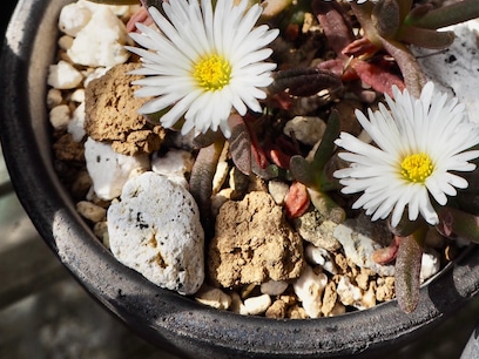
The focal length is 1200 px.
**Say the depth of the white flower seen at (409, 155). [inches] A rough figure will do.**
8 in.

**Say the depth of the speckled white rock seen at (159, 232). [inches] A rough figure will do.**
8 in.

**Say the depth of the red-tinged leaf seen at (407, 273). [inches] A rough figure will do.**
8 in.

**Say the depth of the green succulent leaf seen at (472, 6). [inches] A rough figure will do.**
9 in.

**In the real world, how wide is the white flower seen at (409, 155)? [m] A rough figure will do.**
0.02 m.

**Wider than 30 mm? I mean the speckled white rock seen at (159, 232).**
No.

